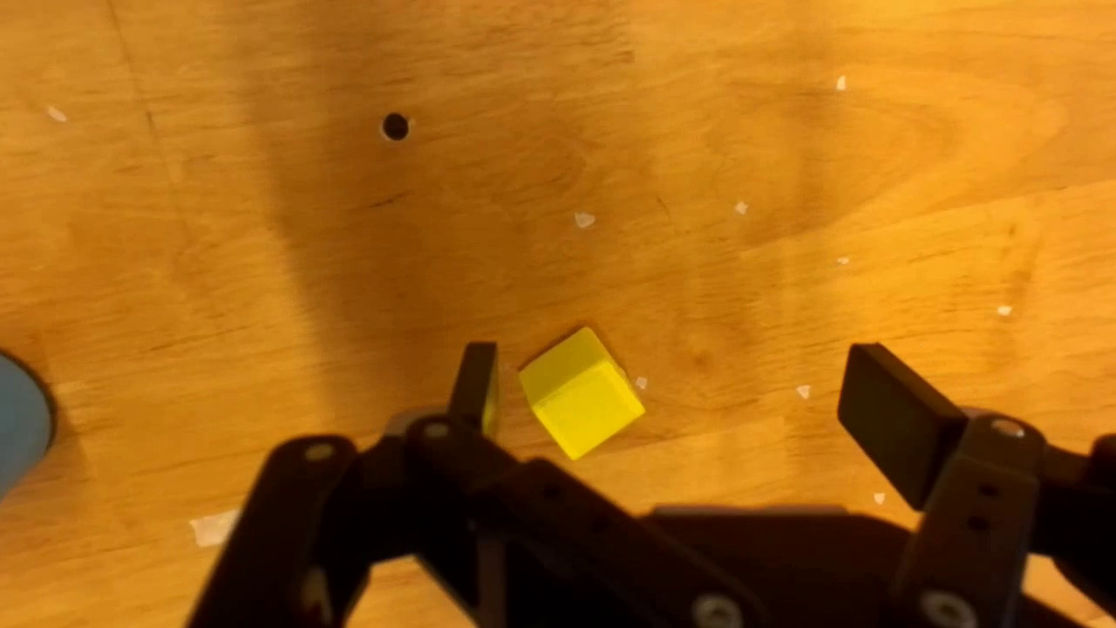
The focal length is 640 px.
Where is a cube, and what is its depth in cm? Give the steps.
Location: (583, 398)
Edges: (548, 349), (609, 437)
Size in the image = sqrt((609 - 548)**2 + (437 - 349)**2) = 107 px
Physical size ~ 4.1 cm
Distance = focal length * physical size / size in the image = 640 * 4.1 / 107 = 24.5 cm
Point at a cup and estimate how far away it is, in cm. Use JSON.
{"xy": [18, 423], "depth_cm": 22.4}
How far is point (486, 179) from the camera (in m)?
0.24
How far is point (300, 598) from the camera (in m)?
0.08
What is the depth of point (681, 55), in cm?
23.5
